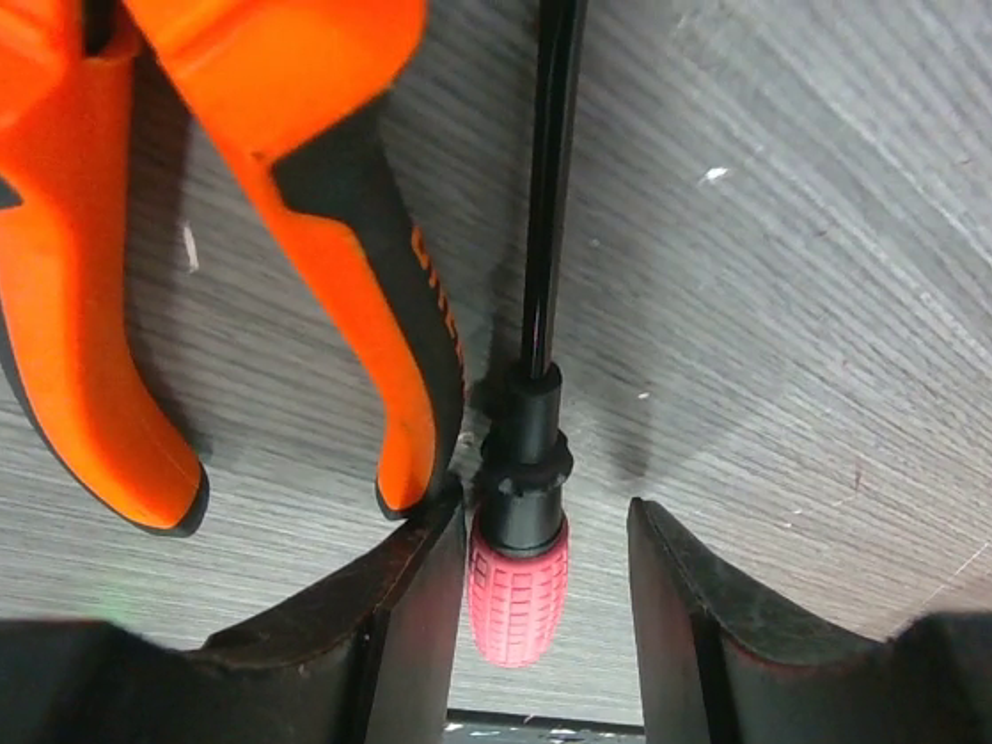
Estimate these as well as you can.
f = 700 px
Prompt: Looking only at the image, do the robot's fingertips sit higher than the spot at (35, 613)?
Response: Yes.

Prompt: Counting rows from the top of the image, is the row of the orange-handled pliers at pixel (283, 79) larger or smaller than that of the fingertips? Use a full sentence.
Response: The row number is smaller for the orange-handled pliers at pixel (283, 79).

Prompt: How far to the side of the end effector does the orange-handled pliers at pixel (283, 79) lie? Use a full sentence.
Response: The left/right displacement of the orange-handled pliers at pixel (283, 79) relative to the tool tip is 1.9 cm to the left.

